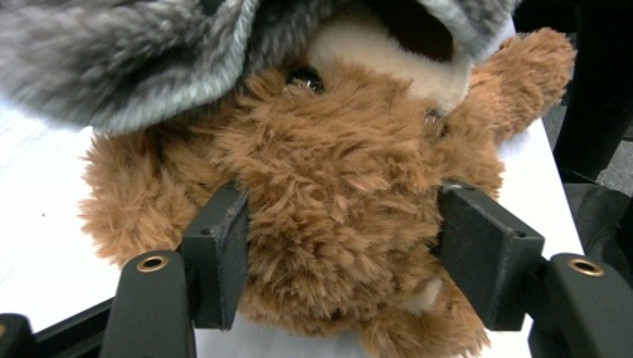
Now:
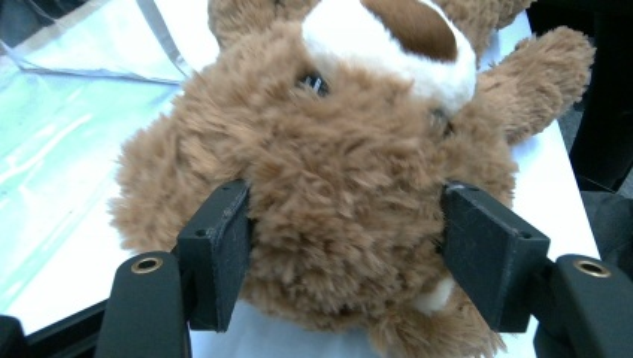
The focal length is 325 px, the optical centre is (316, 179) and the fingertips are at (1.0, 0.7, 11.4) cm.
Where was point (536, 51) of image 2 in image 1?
[520, 51]
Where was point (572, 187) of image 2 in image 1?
[555, 181]
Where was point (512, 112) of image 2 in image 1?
[495, 111]
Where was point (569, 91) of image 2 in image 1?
[550, 93]
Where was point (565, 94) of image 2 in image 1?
[546, 95]
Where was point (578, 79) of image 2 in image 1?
[559, 81]
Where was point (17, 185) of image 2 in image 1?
out of view
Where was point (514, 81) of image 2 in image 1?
[497, 80]
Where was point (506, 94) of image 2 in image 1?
[490, 93]
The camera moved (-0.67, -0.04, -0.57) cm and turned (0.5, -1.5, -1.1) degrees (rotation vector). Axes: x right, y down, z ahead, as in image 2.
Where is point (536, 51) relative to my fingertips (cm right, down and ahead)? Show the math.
Match in image 1: (520, 51)
Lens distortion: small
Without the rotation = (520, 51) rotated by (-0.5, 1.5, 1.1) degrees = (534, 56)
Shift in y = 56 - 51 = 5 px, too small to triangulate
Estimated depth ≈ 17.7 cm
Right of the camera ≈ 12.1 cm
Down from the camera ≈ -7.1 cm
From the fingertips = (right, down, depth) - fingertips = (12.1, -7.1, 17.7) - (1.0, 0.7, 11.4) = (11.1, -7.8, 6.3) cm
Between the fingers? no
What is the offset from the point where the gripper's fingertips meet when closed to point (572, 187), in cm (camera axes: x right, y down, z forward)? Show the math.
Match in image 1: (555, 181)
Lens distortion: small
Without the rotation = (555, 181) rotated by (-0.5, 1.5, 1.1) degrees = (568, 189)
Shift in x = 568 - 572 = -4 px, too small to triangulate
Estimated depth ≈ 19.0 cm
Right of the camera = (x - centre x) × depth / focal length = (572 - 316) × 19.0 / 325 = 15.0 cm
Down from the camera = (y - centre y) × depth / focal length = (187 - 179) × 19.0 / 325 = 0.5 cm
From the fingertips = (right, down, depth) - fingertips = (15.0, 0.5, 19.0) - (1.0, 0.7, 11.4) = (14.0, -0.2, 7.6) cm
Between the fingers? no
